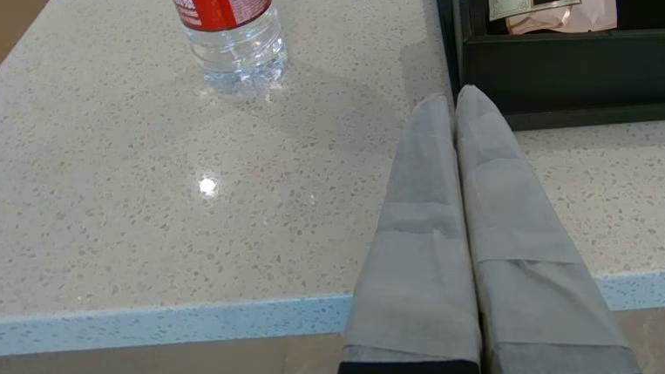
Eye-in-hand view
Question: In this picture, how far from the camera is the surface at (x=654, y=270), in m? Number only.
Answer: 0.281

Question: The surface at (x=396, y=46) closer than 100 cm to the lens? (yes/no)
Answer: Yes.

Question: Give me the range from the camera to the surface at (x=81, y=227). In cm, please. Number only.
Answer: 36.1

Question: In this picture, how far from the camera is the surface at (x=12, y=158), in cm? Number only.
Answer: 41.1

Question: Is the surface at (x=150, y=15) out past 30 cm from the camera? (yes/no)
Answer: Yes.

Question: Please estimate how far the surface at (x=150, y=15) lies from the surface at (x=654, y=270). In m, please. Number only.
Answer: 0.446

